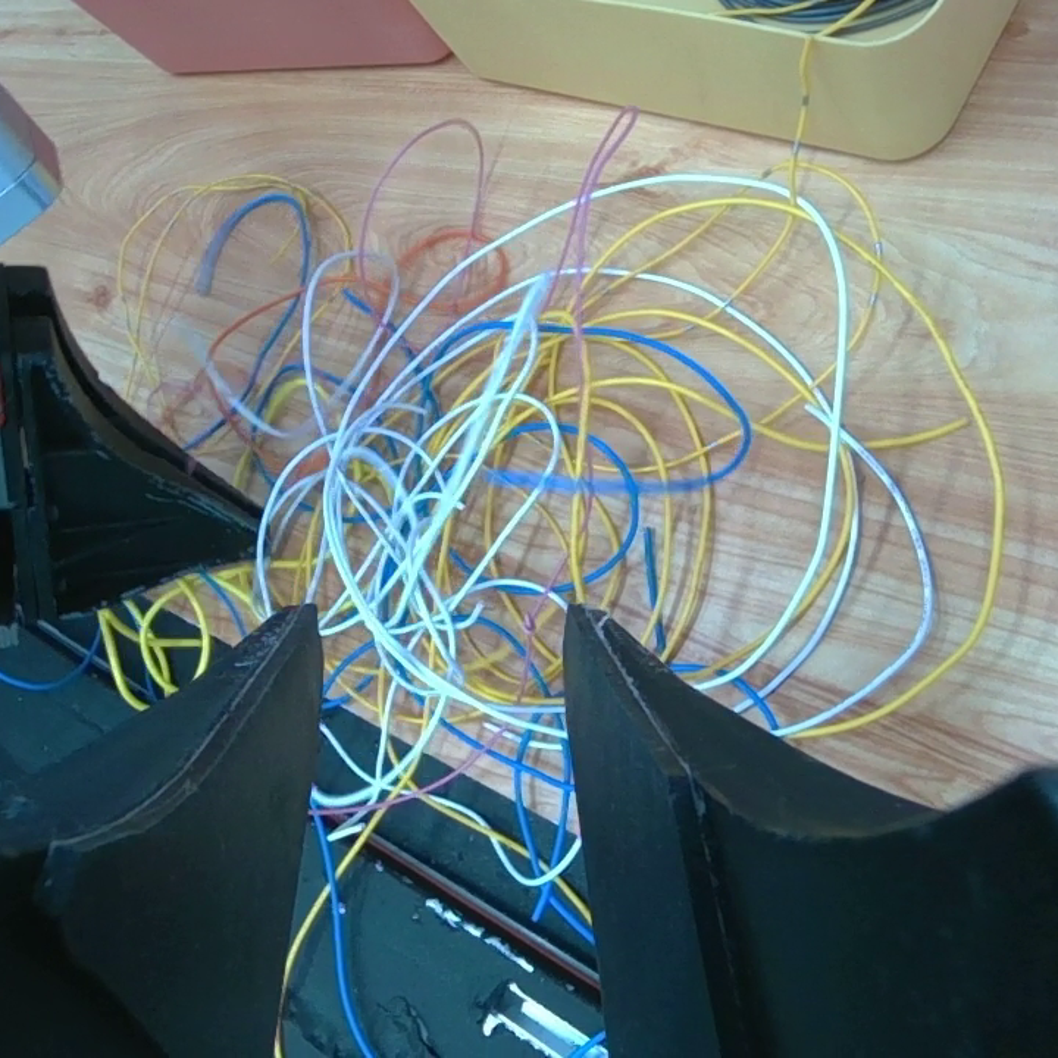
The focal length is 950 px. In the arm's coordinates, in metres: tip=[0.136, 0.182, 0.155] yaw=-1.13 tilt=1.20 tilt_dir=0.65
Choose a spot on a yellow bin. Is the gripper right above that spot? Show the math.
Yellow bin: at (678, 60)
Going straight down, the gripper lands at: (691, 700)
Error right in the image ≈ 0.022 m
Error up in the image ≈ 0.181 m
Image right, in the arm's axes = (cos(yaw), sin(yaw)) = (cos(-1.13), sin(-1.13)) = (0.427, -0.904)
Image up, in the arm's axes = (-sin(yaw), cos(yaw)) = (0.904, 0.427)
Move = error right × image right + error up × image up = 0.022 × (0.427, -0.904) + 0.181 × (0.904, 0.427) = (0.173, 0.057) m
New position = tip + move = (0.136, 0.182) + (0.173, 0.057) = (0.309, 0.239) m
Distance to move = √(0.173² + 0.057²) = 0.182 m
Lined up (within 0.02 m)? 0.182 ≥ 0.02, so no
